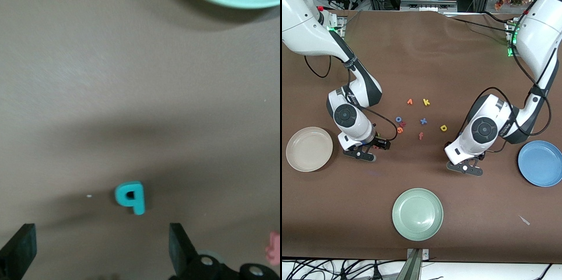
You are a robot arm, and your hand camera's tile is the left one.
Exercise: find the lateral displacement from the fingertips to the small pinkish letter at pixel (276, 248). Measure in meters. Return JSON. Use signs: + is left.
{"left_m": -0.18}
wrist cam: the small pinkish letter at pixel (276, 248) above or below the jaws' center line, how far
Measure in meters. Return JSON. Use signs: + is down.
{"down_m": 0.05}
